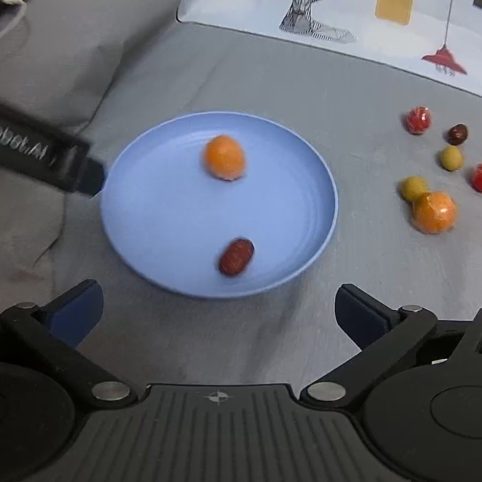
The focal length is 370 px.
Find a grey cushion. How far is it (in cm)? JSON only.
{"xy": [26, 67], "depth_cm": 29.3}
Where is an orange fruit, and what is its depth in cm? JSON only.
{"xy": [224, 157], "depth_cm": 32.5}
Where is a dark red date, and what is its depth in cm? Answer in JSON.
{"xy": [235, 257], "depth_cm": 27.3}
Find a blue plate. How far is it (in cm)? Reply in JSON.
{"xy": [286, 224], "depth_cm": 30.7}
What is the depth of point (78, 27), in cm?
33.8
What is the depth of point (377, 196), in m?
0.330
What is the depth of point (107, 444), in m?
0.043
